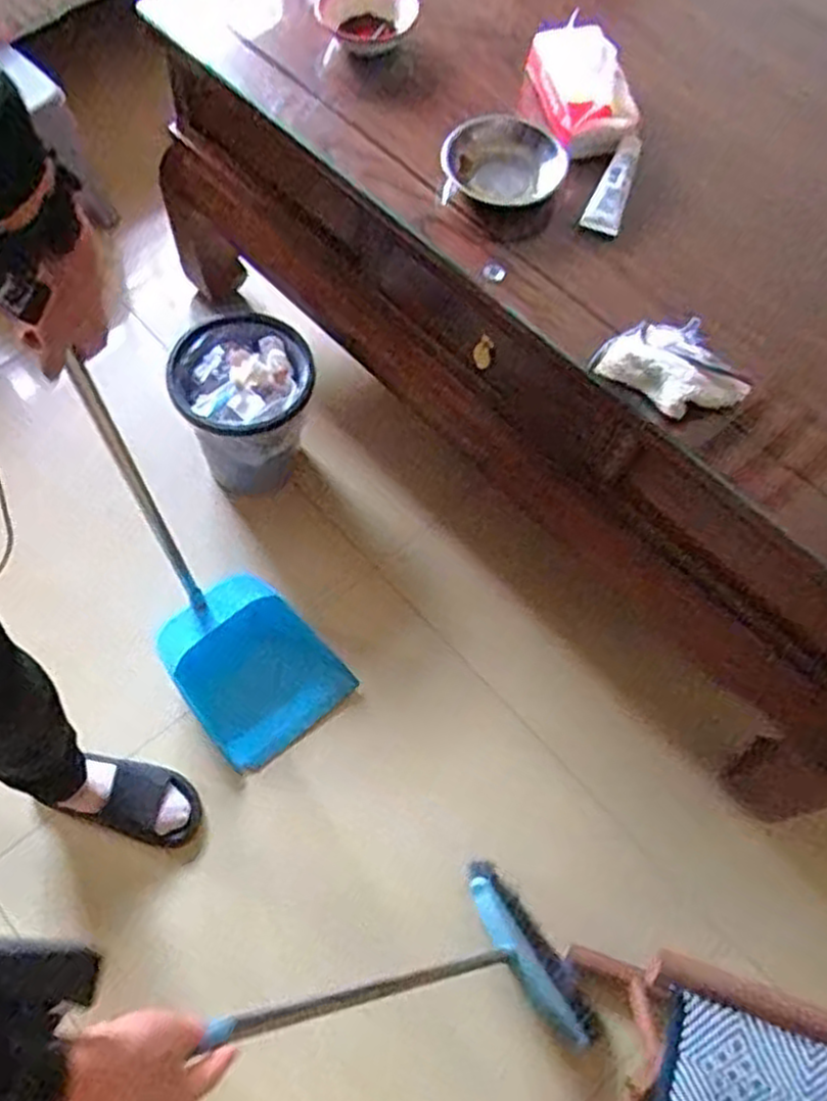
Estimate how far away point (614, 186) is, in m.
0.959
